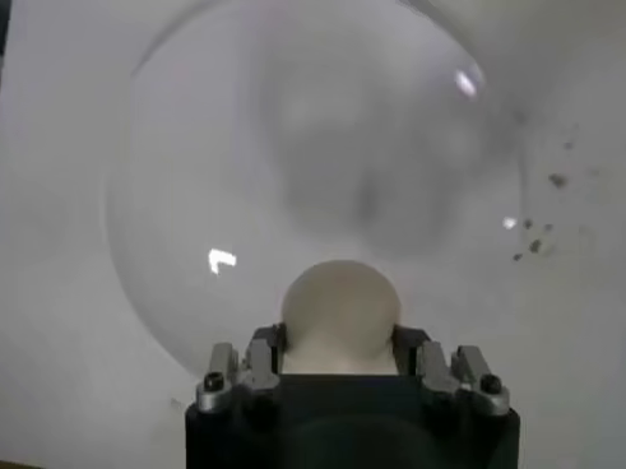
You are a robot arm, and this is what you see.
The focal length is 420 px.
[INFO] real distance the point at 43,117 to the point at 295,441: 29.3 cm
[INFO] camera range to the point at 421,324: 31.6 cm
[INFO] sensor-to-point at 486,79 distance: 28.9 cm
